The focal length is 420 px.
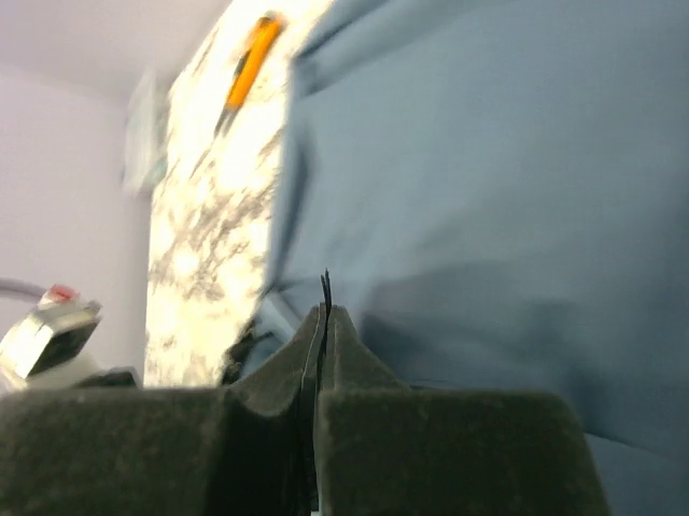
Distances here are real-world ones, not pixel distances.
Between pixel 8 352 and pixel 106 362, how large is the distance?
1.962 ft

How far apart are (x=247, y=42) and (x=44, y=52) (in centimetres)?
42.5

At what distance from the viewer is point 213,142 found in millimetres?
608

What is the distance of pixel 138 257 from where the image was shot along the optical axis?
85.0cm

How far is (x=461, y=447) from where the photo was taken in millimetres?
30

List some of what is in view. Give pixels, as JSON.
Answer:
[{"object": "thin dark strip", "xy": [325, 284]}]

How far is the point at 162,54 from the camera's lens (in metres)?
0.729

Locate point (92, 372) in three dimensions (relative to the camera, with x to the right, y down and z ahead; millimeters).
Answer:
(-191, 83, 311)

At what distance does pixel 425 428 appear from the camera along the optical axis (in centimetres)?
3.1

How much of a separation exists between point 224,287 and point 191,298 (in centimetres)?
11.9

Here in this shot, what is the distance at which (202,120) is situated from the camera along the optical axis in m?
0.652

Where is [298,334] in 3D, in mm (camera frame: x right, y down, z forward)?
(-13, 20, 113)

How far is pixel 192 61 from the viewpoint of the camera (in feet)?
2.358

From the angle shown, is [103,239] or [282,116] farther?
[103,239]

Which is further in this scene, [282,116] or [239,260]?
[239,260]

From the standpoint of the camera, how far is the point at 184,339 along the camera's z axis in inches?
24.97

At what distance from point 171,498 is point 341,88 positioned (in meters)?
0.273

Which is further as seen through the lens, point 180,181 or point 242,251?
point 180,181
